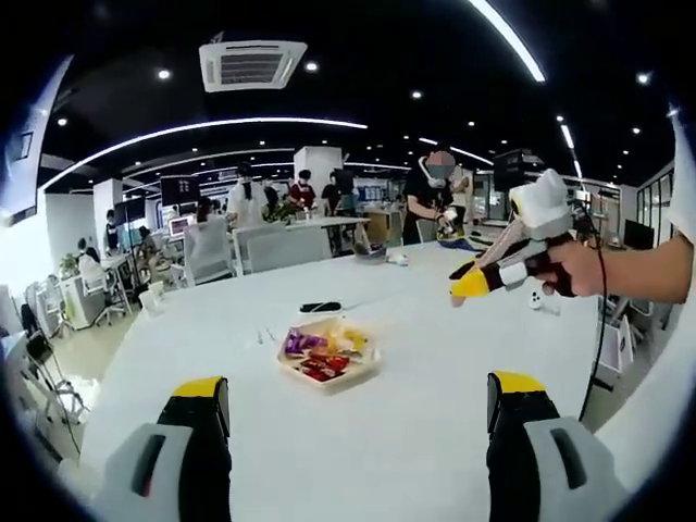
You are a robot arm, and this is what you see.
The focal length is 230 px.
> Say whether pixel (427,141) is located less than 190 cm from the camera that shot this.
No
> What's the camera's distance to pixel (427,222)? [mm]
1615 mm
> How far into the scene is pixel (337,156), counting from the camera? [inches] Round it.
216 in
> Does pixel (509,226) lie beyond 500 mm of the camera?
No
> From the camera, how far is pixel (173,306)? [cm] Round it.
68 cm
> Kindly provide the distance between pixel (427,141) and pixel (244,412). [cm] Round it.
602 cm
